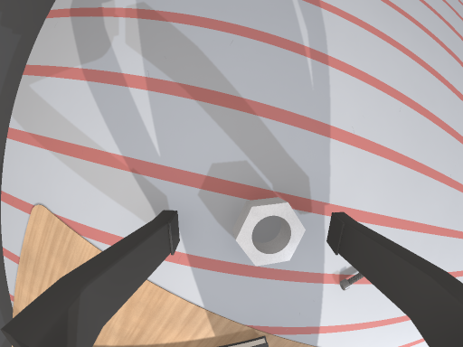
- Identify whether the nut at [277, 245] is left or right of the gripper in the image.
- Relative to the gripper, the nut at [277, 245] is on the right.
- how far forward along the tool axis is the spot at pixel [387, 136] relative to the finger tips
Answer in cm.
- Along the gripper's pointing direction, the spot at pixel [387, 136] lies ahead of the fingertips by 3.4 cm.
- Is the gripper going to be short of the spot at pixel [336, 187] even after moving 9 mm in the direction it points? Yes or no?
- Yes
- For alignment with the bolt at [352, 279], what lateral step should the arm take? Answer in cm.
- Seen from the wrist camera, the bolt at [352, 279] is offset from the fingertips by 8.4 cm right.
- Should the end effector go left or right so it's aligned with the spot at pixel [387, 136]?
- From the hand's current position, the spot at pixel [387, 136] is to the right.
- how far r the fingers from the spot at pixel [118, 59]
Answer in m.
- The Euclidean distance from the gripper fingertips to the spot at pixel [118, 59] is 0.152 m.
